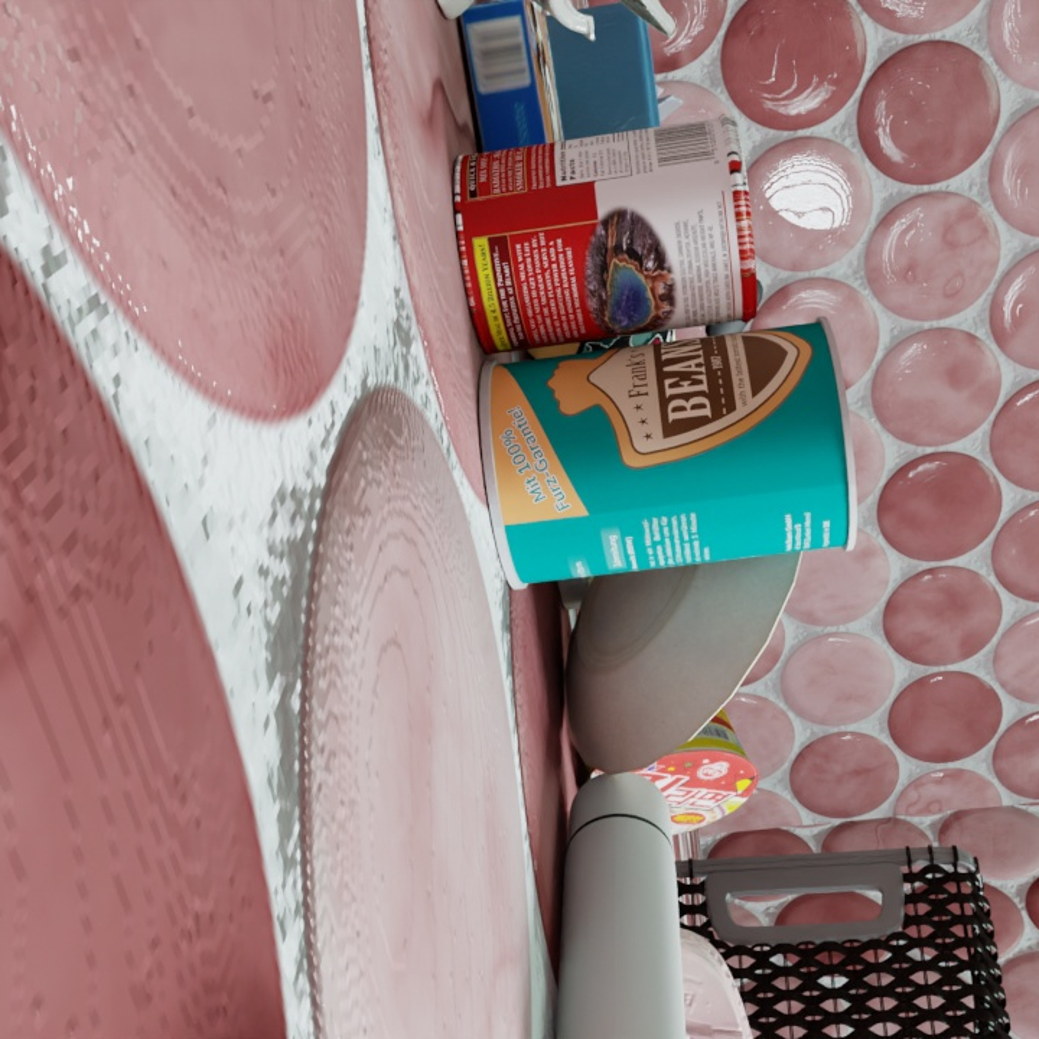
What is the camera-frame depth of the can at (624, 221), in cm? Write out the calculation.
Edge pixels: (458, 259), (751, 219)
Real size parallel to the image plane: about 12.6 cm
Size in pixels = sqrt((751 - 458)^2 + (259 - 219)^2) = 296 px
Focal length: about 1320 px
Distance from the camera = focal length * real size / size in pixels = 1320 * 12.6 / 296 = 56.2 cm
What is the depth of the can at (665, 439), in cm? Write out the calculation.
Edge pixels: (485, 474), (845, 431)
Real size parallel to the image plane: about 15.5 cm
Size in pixels = sqrt((845 - 485)^2 + (474 - 431)^2) = 363 px
Distance from the camera = focal length * real size / size in pixels = 1320 * 15.5 / 363 = 56.4 cm
